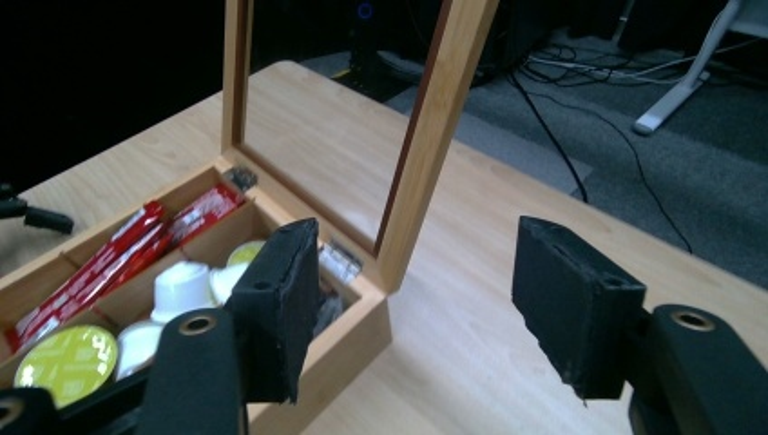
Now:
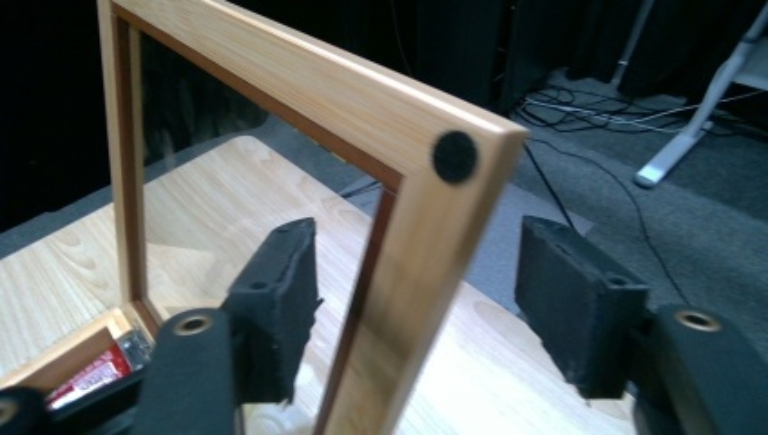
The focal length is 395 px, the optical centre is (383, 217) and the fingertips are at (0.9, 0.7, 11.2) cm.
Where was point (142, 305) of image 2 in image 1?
[241, 147]
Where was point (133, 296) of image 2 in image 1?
[233, 141]
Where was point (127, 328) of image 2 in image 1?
[230, 166]
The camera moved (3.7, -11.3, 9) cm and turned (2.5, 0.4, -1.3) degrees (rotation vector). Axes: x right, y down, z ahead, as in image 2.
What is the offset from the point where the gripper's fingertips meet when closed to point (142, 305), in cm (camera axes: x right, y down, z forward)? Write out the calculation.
Match in image 1: (241, 147)
Lens distortion: small
Corrected for the turn = (241, 147) rotated by (-2.5, -0.4, 1.3) degrees = (240, 161)
Parallax in y = 161 − 305 = -144 px
Pixels from centre = 161 − 217 = -56 px
Depth = (focal length × move down − pixels from centre × move ahead) / parallax = (395 × (-11.3) − (-56) × 9) / (-144) = (-4463.5 − (-504)) / (-144) = -3959.5 / (-144) = 27.5 cm
Right of the camera = (x − centre x) × depth / focal length = (142 − 383) × 27.5 / 395 = -16.8 cm
Down from the camera = (y − centre y) × depth / focal length = (305 − 217) × 27.5 / 395 = 6.1 cm
From the fingertips = (right, down, depth) − fingertips = (-16.8, 6.1, 27.5) − (0.9, 0.7, 11.2) = (-17.7, 5.4, 16.3) cm
Between the fingers? no
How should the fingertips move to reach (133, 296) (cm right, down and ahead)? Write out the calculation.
Match in image 1: (233, 141)
Lens distortion: small
Corrected for the turn = (233, 141) rotated by (-2.5, -0.4, 1.3) degrees = (233, 155)
Parallax in y = 155 − 296 = -141 px
Pixels from centre = 155 − 217 = -62 px
Depth = (focal length × move down − pixels from centre × move ahead) / parallax = (395 × (-11.3) − (-62) × 9) / (-141) = (-4463.5 − (-558)) / (-141) = -3905.5 / (-141) = 27.7 cm
Right of the camera ≈ -17.7 cm
Down from the camera ≈ 5.6 cm
From the fingertips = (right, down, depth) − fingertips = (-17.7, 5.6, 27.7) − (0.9, 0.7, 11.2) = (-18.6, 4.9, 16.5) cm
Between the fingers? no
